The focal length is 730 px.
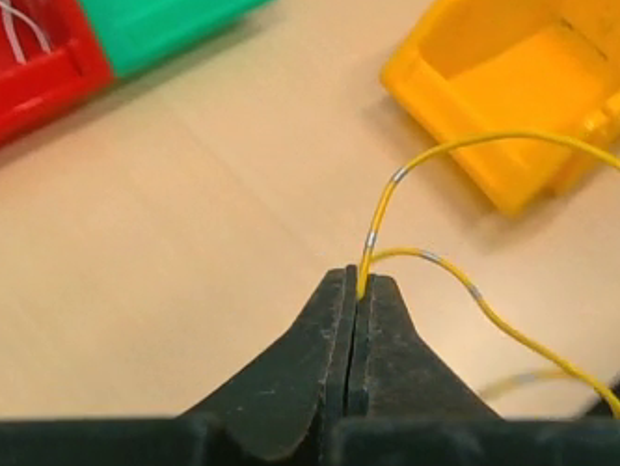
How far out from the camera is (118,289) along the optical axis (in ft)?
1.254

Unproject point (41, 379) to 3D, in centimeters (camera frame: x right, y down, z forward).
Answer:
(-12.4, 6.8, 35.6)

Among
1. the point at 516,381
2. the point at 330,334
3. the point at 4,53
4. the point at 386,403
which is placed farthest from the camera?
the point at 4,53

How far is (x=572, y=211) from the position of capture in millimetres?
432

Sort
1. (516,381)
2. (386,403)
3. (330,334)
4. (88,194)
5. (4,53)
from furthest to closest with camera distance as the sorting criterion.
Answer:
(4,53) > (88,194) > (516,381) > (330,334) > (386,403)

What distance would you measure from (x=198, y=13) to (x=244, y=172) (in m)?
0.100

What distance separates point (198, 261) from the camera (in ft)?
1.292

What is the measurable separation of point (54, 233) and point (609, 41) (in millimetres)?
374

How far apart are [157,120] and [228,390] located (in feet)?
1.207

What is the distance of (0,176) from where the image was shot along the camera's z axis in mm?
410

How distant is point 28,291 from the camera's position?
1.239ft

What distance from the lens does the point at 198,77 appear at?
1.505ft

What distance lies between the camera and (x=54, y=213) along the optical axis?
1.316ft

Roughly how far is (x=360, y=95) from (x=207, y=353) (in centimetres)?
19.3

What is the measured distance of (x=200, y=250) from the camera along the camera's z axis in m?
0.397

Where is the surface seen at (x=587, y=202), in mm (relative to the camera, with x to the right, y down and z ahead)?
(172, -19, 436)

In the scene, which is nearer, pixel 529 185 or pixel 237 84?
pixel 529 185

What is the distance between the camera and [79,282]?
382 mm

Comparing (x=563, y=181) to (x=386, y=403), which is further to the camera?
(x=563, y=181)

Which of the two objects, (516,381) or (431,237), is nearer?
(516,381)

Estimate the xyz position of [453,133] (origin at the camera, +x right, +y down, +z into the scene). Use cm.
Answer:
(8.3, -5.7, 41.3)

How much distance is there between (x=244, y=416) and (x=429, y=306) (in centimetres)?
32.1

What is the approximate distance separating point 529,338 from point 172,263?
0.195 metres
